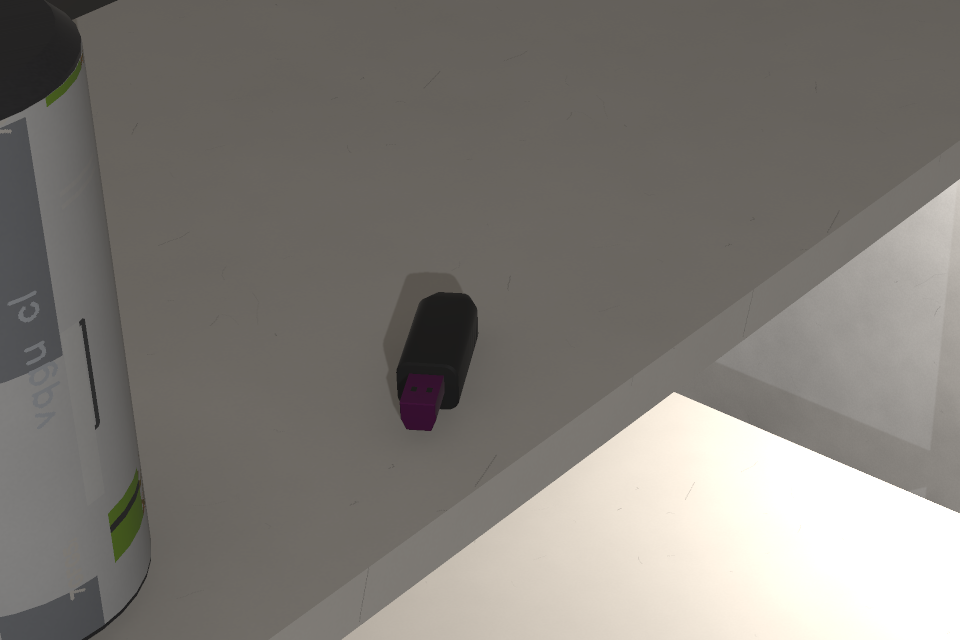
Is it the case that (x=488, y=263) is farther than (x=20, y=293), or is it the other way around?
(x=488, y=263)

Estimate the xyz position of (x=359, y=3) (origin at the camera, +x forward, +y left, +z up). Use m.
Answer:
(0.685, 0.038, 0.101)

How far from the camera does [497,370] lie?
503mm

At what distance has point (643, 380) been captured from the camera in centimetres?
50.4

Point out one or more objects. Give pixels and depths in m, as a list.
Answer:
- plug (436, 358): 0.486 m

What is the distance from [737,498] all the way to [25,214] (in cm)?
51.3

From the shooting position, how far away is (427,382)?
482 millimetres

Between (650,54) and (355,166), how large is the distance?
10.9cm

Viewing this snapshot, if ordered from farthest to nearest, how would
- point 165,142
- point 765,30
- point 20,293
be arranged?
point 765,30
point 165,142
point 20,293

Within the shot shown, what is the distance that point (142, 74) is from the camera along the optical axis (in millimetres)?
645

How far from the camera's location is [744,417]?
1116 mm

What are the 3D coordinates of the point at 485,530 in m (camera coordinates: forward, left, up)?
(0.472, -0.001, -0.046)

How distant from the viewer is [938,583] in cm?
79.5

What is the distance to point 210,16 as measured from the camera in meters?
0.68

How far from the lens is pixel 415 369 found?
485 millimetres

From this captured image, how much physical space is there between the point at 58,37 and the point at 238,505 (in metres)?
0.12

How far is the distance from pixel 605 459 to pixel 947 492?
248 mm

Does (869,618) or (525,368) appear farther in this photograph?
(869,618)
